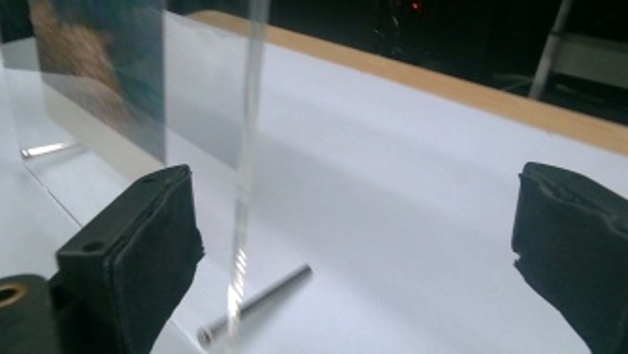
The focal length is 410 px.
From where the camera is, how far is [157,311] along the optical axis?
0.249 ft

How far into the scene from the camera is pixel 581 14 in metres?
1.463

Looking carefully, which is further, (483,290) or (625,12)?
(625,12)

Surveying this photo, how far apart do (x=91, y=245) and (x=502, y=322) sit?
0.206 metres

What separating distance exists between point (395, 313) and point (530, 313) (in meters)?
0.071

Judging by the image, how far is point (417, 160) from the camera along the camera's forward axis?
1.063 feet

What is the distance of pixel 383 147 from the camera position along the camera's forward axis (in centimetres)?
33.8

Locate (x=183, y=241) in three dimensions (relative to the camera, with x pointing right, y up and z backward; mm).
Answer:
(-28, -14, -88)

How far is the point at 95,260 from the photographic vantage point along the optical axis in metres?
0.062

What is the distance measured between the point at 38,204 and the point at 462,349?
274 mm

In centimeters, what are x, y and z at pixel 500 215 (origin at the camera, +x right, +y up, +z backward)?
(12.5, -2.6, -27.4)

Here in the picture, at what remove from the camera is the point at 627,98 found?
5.479 ft

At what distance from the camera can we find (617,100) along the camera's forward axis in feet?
5.537

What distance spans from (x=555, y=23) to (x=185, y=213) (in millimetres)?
1681

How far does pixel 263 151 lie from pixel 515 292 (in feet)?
0.661

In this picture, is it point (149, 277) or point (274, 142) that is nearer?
point (149, 277)

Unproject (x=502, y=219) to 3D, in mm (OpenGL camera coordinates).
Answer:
(125, -28, -272)

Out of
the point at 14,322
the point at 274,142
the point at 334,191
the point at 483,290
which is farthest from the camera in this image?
the point at 274,142

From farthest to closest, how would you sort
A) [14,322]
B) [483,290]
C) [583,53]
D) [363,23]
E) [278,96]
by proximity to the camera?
[363,23], [583,53], [278,96], [483,290], [14,322]

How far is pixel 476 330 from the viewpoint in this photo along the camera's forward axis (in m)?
0.208

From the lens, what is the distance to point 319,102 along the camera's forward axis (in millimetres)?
398

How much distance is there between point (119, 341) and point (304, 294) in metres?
0.164
